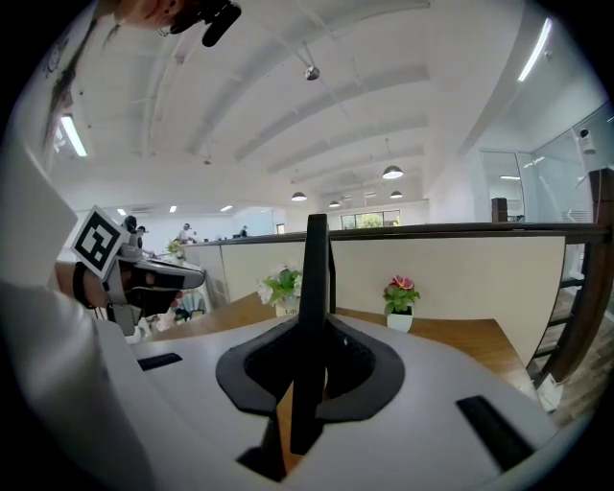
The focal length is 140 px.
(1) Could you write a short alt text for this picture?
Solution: A fisheye view from a gripper facing a wooden desk with potted flowers in a bright office.
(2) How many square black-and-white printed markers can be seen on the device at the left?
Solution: One
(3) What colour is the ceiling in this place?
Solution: White
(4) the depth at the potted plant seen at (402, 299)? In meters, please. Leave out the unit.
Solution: 0.32
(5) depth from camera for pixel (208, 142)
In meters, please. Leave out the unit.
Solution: 2.73
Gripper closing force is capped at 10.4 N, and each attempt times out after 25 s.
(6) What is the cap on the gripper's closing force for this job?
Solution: The gripper's closing force is capped at 10.4 N.
